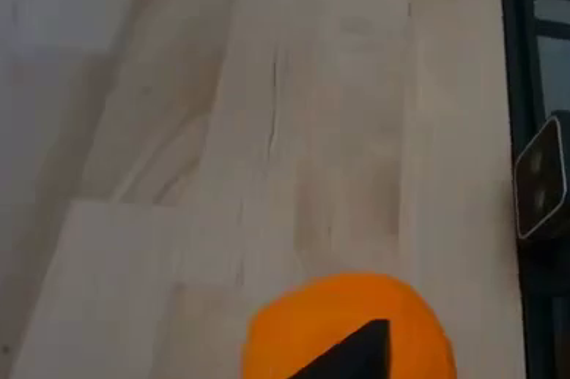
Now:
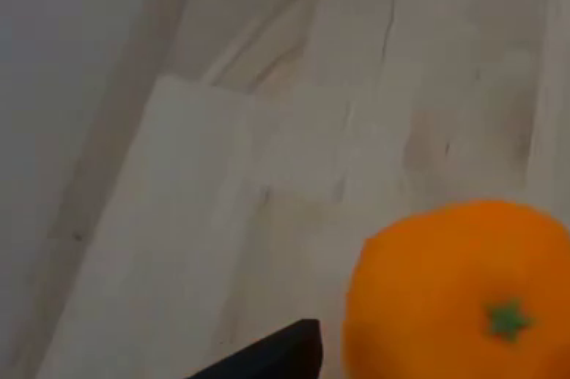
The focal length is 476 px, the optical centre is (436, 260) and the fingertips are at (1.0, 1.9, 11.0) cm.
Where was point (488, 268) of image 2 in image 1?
[345, 330]
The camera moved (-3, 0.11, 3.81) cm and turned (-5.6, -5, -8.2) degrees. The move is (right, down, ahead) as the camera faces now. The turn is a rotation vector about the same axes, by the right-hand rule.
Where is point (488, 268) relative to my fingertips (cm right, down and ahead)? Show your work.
Match in image 1: (345, 330)
Lens distortion: small
Without the rotation = (345, 330) rotated by (5.6, 5, 8.2) degrees = (382, 272)
Shift in x = 382 - 488 = -106 px
Pixels from centre = 382 - 436 = -54 px
Depth = (focal length * move right - pixels from centre * move ahead) / shift = (476 * (-3) - (-54) * 3.81) / (-106) = (-1428 - (-205.74)) / (-106) = -1222.26 / (-106) = 11.5 cm
Right of the camera = (x - centre x) * depth / focal length = (488 - 436) * 11.5 / 476 = 1.3 cm
Down from the camera = (y - centre y) * depth / focal length = (268 - 260) * 11.5 / 476 = 0.2 cm
Offset = (right, down, depth) - fingertips = (1.3, 0.2, 11.5) - (1.0, 1.9, 11.0) = (0.3, -1.7, 0.5) cm
Between the fingers? maybe
